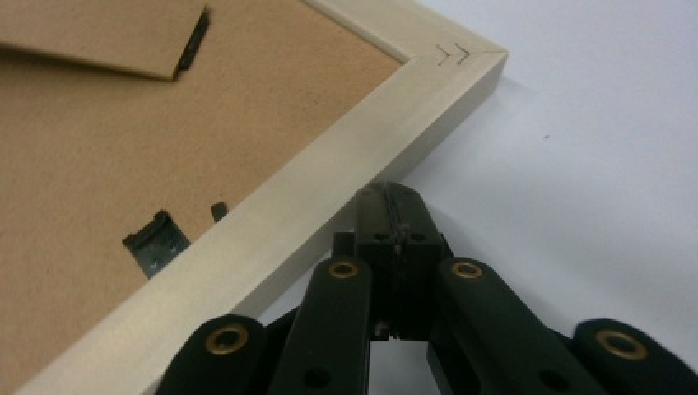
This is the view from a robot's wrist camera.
farther of point column 326, row 277 and the small metal turn clip located at column 155, row 242 = the small metal turn clip located at column 155, row 242
est. distance the small metal turn clip located at column 155, row 242 to point column 412, row 244 = 8.3 cm
point column 46, row 158 to point column 180, row 78 straight line = 6.7 cm
